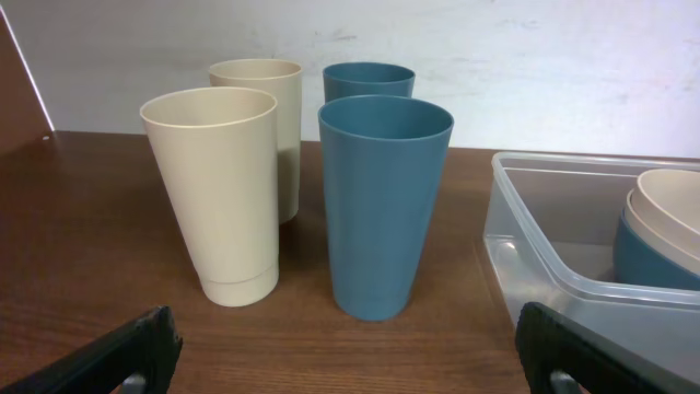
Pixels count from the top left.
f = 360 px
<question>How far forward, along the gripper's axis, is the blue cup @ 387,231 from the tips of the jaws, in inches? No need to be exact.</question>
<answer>5 in</answer>
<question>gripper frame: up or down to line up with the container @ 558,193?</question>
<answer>down</answer>
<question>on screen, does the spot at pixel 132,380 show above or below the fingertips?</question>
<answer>below</answer>
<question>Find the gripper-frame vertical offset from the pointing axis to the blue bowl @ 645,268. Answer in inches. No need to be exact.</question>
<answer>4 in down</answer>
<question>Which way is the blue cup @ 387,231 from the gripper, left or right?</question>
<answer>right</answer>
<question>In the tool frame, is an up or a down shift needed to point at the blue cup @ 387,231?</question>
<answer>down</answer>
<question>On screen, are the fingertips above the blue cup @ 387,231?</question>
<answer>no</answer>
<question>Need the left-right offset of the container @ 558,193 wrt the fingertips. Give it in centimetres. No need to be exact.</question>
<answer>21 cm to the right</answer>
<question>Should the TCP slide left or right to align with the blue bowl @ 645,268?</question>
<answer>right</answer>
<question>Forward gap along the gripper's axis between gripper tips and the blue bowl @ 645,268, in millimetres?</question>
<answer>161 mm</answer>
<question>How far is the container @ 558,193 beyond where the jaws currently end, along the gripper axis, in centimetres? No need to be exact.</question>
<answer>26 cm</answer>
